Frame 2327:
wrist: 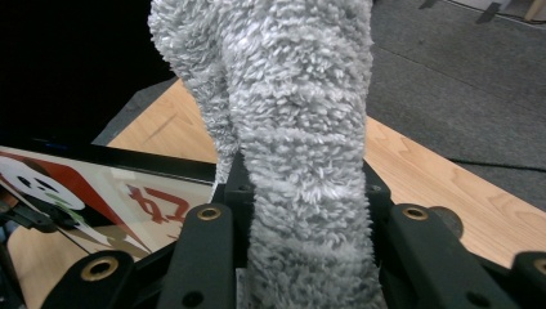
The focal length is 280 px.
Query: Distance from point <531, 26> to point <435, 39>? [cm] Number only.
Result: 35.1
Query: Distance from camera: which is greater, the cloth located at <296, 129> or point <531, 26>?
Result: point <531, 26>
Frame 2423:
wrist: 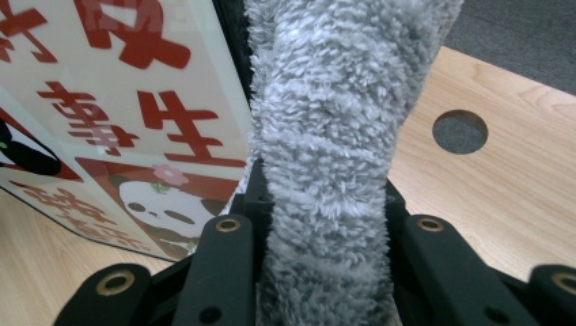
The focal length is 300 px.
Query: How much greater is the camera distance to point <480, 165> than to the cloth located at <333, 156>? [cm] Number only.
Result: 20.7
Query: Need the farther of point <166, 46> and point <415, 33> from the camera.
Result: point <166, 46>
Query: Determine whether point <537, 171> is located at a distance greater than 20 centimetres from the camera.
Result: yes
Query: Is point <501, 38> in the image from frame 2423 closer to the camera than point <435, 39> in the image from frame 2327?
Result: yes
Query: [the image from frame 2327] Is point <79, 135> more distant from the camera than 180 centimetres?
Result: no
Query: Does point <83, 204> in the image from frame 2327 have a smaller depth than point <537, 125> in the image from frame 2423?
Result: yes
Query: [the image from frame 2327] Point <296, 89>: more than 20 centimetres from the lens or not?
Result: no
